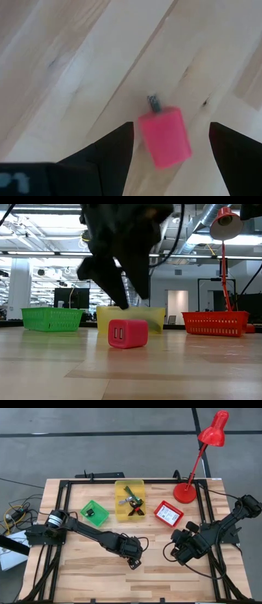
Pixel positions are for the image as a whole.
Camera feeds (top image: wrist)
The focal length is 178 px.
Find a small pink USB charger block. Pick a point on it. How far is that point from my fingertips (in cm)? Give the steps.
Where the fingertips would meet: pixel (173, 130), depth ≈ 11.0 cm
Small pink USB charger block: pixel (164, 137), depth ≈ 13.3 cm
Ahead = object depth − fingertip depth = 13.3 − 11.0 = 2.3 cm
Right of the fingertips ≈ -0.4 cm
Down from the fingertips ≈ 0.9 cm
Straight-line distance = √(ahead² + right² + down²) = √(2.3² + (-0.4)² + 0.9²) = 2.5 cm
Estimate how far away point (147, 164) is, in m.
0.163
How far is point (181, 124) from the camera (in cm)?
13.8
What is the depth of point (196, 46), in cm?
16.4
